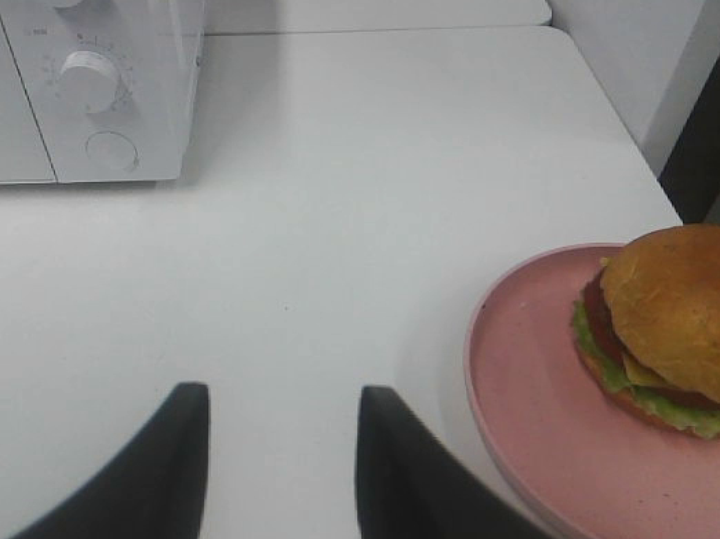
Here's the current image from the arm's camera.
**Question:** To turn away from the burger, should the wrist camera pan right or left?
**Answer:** Left.

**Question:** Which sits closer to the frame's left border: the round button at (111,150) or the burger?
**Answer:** The round button.

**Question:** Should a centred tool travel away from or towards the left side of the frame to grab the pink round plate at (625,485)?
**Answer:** Away from.

